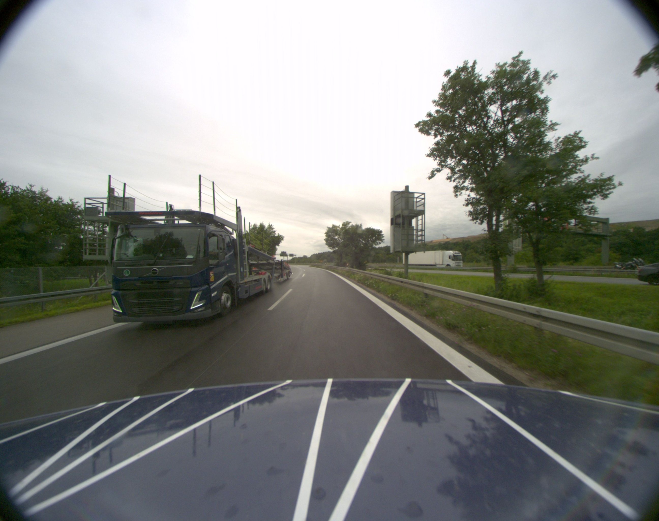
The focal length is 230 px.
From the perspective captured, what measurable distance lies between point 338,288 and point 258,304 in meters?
5.42

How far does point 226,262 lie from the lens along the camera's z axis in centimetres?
716

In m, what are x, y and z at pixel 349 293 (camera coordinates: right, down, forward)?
(0.91, 1.50, 11.25)

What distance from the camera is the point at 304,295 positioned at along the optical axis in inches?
458

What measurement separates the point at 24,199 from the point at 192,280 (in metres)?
36.1

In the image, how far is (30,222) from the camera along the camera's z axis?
2794cm

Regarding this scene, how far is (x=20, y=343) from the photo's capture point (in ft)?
18.7

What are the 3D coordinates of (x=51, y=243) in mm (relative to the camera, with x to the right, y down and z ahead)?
(-34601, -2456, 28727)

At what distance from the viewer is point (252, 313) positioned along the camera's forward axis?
26.4 ft

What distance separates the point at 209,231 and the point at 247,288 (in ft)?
10.8

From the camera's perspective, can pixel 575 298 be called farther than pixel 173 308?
Yes

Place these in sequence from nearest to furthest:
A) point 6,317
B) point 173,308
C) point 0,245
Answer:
point 173,308 < point 6,317 < point 0,245

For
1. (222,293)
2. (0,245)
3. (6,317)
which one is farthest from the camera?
(0,245)

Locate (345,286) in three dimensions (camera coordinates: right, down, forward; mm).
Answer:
(945, 1449, 14689)

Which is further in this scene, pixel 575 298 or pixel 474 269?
pixel 474 269

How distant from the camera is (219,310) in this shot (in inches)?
259

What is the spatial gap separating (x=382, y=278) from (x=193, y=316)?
9.32m

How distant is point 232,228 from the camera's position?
7.62m

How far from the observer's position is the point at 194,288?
228 inches

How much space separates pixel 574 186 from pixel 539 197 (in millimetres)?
4047

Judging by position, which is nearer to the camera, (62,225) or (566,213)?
(566,213)

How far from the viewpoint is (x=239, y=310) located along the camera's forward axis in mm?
8493

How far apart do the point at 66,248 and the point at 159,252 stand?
43.6 metres
